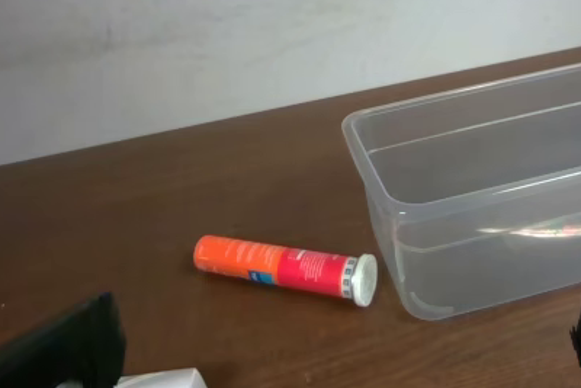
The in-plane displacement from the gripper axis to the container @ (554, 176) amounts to 11.3 cm to the right and 5.9 cm down.
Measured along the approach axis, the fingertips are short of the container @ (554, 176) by 16.1 cm.
